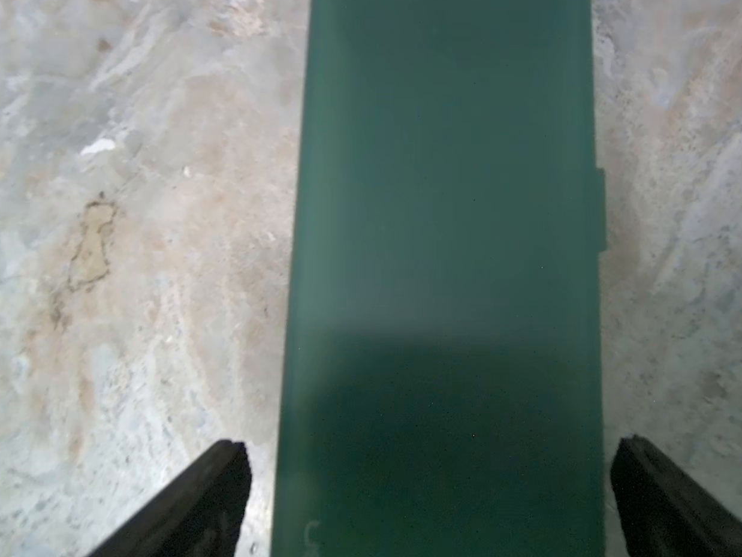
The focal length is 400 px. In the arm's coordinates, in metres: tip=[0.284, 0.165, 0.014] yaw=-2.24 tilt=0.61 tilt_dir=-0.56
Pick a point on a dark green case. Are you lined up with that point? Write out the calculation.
Dark green case: pixel (443, 471)
Going straight down, the gripper lands at: (423, 462)
Offset right in the image ~ 0.004 m
Offset up in the image ~ 0.001 m
Image right, in the arm's axes = (cos(yaw), sin(yaw)) = (cos(-2.24), sin(-2.24)) = (-0.620, -0.784)
Image up, in the arm's axes = (-sin(yaw), cos(yaw)) = (0.784, -0.620)
Move = offset right * image right + offset up * image up = 0.004 * (-0.620, -0.784) + 0.001 * (0.784, -0.620) = (-0.002, -0.004) m
Target = tip + move = (0.284, 0.165) + (-0.002, -0.004) = (0.282, 0.161) m
Length of the move = sqrt((-0.002)**2 + (-0.004)**2) = 0.004 m
Lined up (within 0.02 m)? 0.004 < 0.02, so yes
